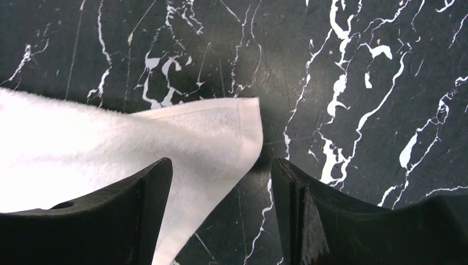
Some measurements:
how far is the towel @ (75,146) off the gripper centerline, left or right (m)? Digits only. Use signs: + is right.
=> -0.099
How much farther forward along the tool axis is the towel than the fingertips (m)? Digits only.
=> 0.016
